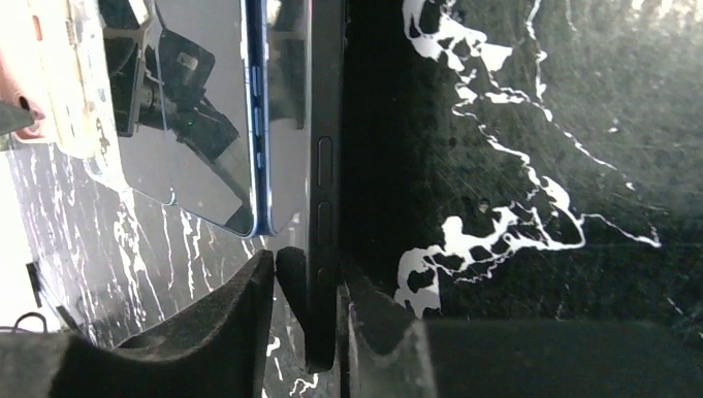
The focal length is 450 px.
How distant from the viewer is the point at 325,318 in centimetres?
12.2

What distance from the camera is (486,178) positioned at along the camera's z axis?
0.109 metres

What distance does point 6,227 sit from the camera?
76.2cm

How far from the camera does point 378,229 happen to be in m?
0.138

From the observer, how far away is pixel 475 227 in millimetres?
114

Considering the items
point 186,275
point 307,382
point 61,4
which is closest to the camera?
point 307,382

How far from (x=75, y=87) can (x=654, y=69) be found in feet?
1.152

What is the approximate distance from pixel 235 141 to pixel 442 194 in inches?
3.44

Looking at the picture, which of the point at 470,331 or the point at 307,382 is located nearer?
the point at 470,331

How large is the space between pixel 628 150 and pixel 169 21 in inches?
6.89

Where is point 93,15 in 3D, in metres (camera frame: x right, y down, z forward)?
(-0.157, -0.112, 0.263)

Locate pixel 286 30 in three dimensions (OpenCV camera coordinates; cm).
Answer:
(-2.1, -5.3, 14.1)

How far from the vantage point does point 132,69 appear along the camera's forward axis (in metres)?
0.222

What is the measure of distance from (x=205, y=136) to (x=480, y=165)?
12.0 cm

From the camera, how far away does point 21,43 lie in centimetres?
36.1

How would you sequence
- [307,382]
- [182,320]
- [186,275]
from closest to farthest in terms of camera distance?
[182,320] → [307,382] → [186,275]

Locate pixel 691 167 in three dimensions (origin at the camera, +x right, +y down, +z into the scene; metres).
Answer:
(0.059, -0.005, 0.081)

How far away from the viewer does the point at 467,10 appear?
0.336 feet

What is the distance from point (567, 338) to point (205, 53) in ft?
0.550

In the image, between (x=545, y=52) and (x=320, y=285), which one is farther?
(x=320, y=285)

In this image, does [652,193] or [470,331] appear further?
[652,193]

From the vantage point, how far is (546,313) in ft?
0.349

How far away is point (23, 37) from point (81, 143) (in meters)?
0.112
